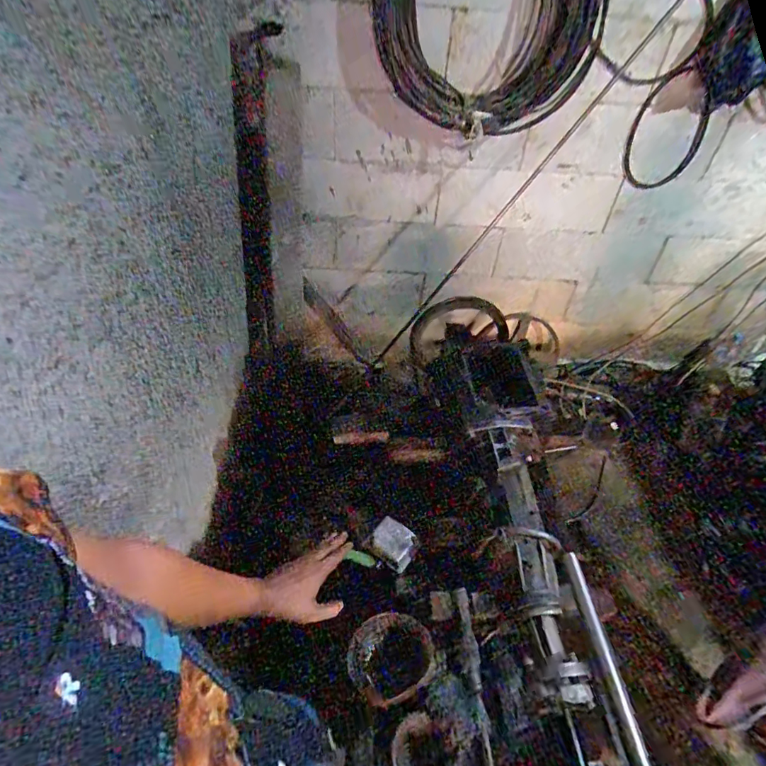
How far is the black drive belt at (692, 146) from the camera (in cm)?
136.1
